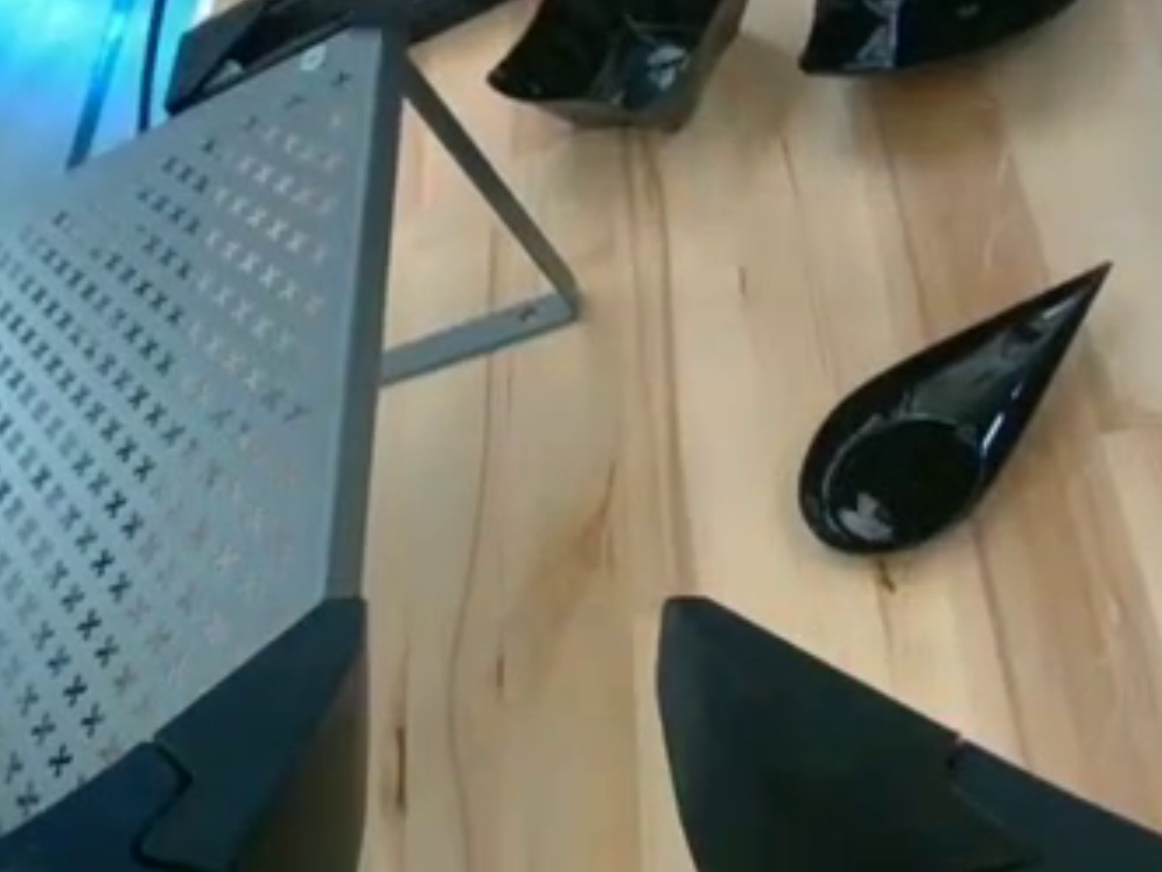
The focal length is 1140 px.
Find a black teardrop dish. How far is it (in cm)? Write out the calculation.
Location: (946, 418)
Opposite edges: (808, 520), (1070, 345)
Size in the image = √((1070 - 808)² + (520 - 345)²) = 315 px
Real size ≈ 7.9 cm
Depth = focal length × real size / size in the image = 1140 × 7.9 / 315 = 28.6 cm
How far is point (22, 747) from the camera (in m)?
0.254
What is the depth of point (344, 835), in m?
0.090
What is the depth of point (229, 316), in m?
0.289
